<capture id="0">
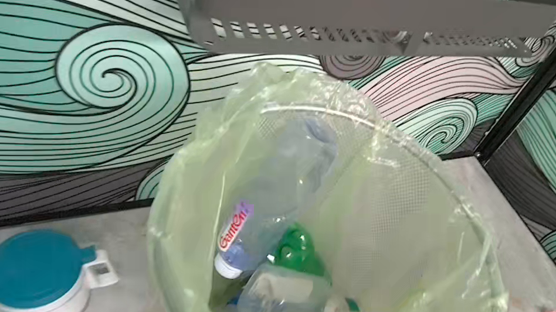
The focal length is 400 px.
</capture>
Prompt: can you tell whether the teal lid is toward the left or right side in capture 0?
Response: Left.

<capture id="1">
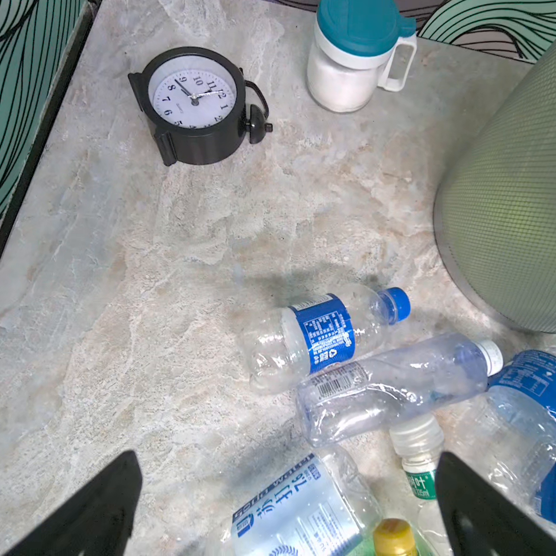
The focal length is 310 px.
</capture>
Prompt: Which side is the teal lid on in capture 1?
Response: Right.

